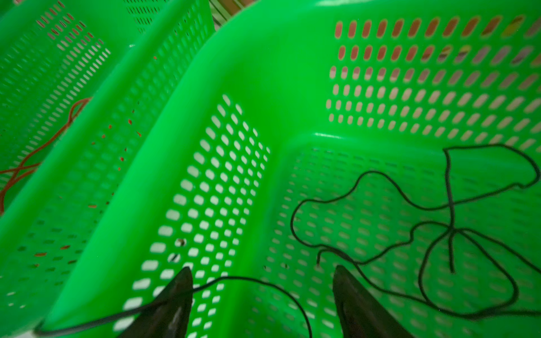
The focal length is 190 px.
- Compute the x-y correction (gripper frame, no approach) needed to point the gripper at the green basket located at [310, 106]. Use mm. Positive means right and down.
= (39, -61)
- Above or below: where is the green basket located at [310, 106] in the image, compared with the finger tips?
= above
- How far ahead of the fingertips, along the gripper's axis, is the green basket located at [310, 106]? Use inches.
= 3.8
